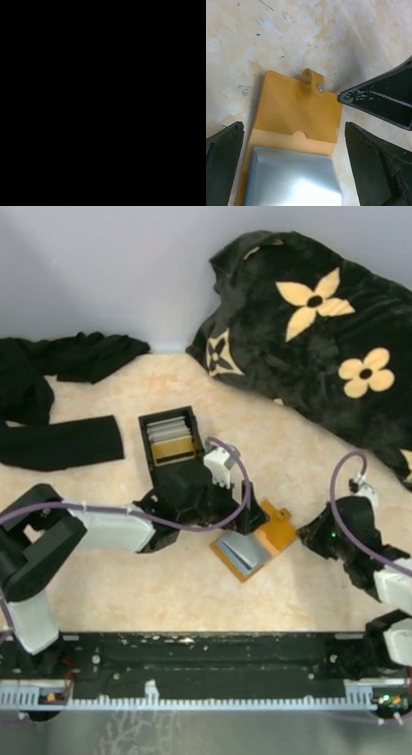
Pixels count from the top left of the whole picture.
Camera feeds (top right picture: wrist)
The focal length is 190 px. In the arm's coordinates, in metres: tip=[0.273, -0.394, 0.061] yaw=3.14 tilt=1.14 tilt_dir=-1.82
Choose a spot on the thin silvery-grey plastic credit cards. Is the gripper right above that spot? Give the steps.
Thin silvery-grey plastic credit cards: at (293, 180)
Spot straight below the gripper: (274, 129)
Gap right in the picture ≈ 0.012 m
Gap up in the picture ≈ -0.046 m
Picture right, in the arm's axes = (cos(yaw), sin(yaw)) = (cos(3.14), sin(3.14)) = (-1.000, 0.002)
Picture up, in the arm's axes = (-sin(yaw), cos(yaw)) = (-0.002, -1.000)
Move = gap right × picture right + gap up × picture up = 0.012 × (-1.000, 0.002) + (-0.046) × (-0.002, -1.000) = (-0.012, 0.046) m
Target = tip + move = (0.273, -0.394) + (-0.012, 0.046) = (0.261, -0.348) m
Length of the move = √((-0.012)² + 0.046²) = 0.048 m
Lined up (within 0.02 m)? 0.048 ≥ 0.02, so no
